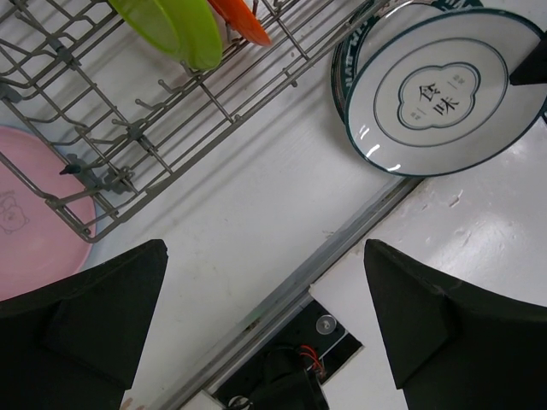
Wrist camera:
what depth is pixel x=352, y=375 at Approximately 19.7 inches.
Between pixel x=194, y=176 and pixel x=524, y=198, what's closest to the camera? Pixel x=194, y=176.
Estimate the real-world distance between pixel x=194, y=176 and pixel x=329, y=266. Approximately 8.6 inches.
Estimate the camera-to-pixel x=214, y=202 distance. Approximately 16.6 inches.
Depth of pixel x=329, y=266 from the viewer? Approximately 18.3 inches.
